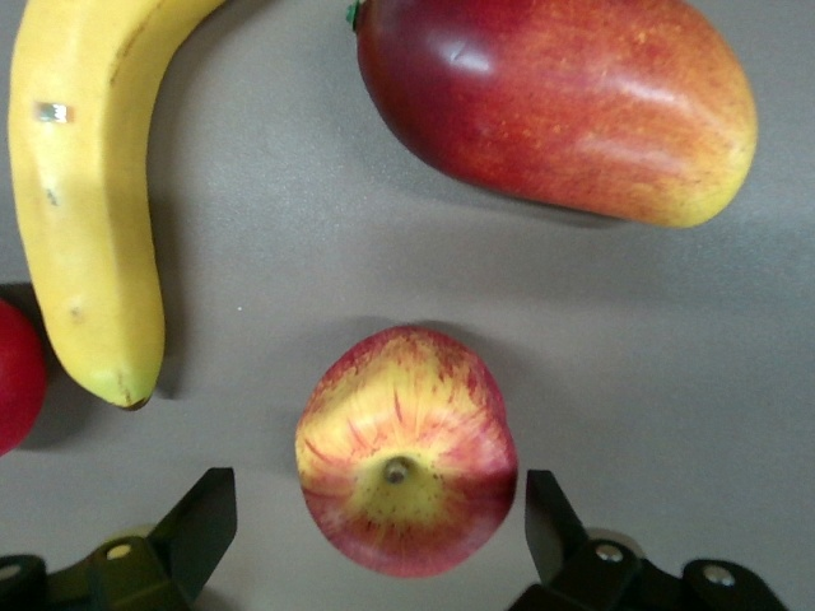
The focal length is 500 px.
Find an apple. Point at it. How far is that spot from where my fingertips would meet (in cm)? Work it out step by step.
Where the fingertips would meet: at (380, 497), depth ≈ 16.4 cm
Apple: at (560, 110), depth ≈ 12.4 cm
Forward = object depth − fingertip depth = 12.4 − 16.4 = -4.0 cm
Right of the fingertips ≈ 4.8 cm
Down from the fingertips ≈ -11.3 cm
Total distance = √(forward² + right² + down²) = √((-4.0)² + 4.8² + (-11.3)²) = 12.9 cm
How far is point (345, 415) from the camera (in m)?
0.135
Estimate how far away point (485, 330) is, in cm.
19.1
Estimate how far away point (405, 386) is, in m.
0.136
